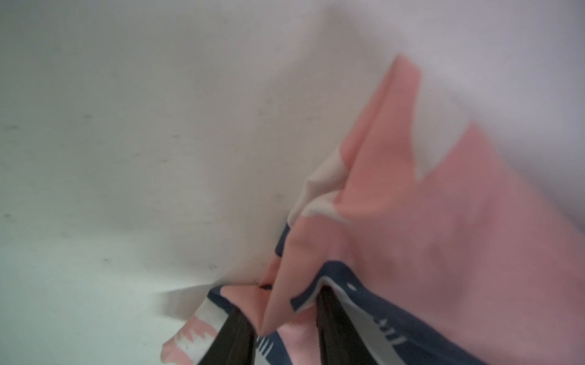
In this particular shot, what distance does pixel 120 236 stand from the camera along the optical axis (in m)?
0.080

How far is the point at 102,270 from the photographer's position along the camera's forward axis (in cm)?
9.0

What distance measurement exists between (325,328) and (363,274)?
0.082ft

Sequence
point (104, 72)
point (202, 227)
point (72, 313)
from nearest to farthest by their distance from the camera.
point (104, 72), point (202, 227), point (72, 313)

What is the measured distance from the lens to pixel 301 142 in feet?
0.198

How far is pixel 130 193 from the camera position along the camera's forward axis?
2.77 inches

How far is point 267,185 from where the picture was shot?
68 millimetres

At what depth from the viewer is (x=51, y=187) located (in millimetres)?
70

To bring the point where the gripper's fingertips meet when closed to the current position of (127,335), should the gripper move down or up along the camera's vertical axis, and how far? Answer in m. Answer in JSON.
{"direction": "down", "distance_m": 0.033}

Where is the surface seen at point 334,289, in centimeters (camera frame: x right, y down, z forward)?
(1.9, 4.3, 8.6)

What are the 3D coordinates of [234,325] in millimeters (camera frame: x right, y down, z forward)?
(-19, 46, 69)

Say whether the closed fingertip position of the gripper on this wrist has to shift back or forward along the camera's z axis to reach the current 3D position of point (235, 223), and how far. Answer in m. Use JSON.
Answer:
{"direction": "back", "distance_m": 0.020}

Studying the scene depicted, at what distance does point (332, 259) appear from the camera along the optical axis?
82 mm

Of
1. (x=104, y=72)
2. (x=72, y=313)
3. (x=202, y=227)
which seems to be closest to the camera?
(x=104, y=72)

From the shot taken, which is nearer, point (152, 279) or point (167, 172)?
point (167, 172)

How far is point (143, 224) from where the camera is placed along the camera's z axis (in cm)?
7.7

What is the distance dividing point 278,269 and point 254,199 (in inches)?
1.30

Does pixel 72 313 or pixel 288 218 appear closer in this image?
pixel 288 218

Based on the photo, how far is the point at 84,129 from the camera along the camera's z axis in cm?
6.0

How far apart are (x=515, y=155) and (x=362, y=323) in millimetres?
80

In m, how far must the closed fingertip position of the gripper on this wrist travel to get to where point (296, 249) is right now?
0.031

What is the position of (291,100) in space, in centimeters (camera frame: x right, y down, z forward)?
(0.0, -2.0, 5.5)

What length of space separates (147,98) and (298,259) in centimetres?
7.0

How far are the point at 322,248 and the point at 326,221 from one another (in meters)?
0.012

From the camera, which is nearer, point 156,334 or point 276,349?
point 276,349

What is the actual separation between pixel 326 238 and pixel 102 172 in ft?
0.260

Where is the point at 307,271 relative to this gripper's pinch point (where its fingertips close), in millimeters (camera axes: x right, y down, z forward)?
(7, -16, -14)
